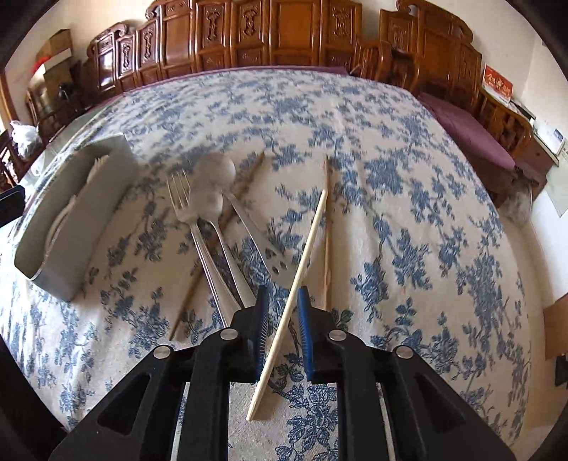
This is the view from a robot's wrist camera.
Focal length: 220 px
depth at the point at x=166, y=320 (centimeters): 13.9
measured depth of the point at x=288, y=295 (centimeters): 15.2
dist the point at x=312, y=165 to the point at x=251, y=354 (centimeters): 20.6
the point at x=140, y=157 camera depth (centimeters): 25.4
line length the point at x=288, y=295 to the point at x=216, y=168 (centimeters): 16.0
the point at x=410, y=75 depth value (centimeters): 50.6
camera range to the point at x=251, y=354 (centimeters): 7.0
the point at x=312, y=165 observed depth (centimeters): 23.0
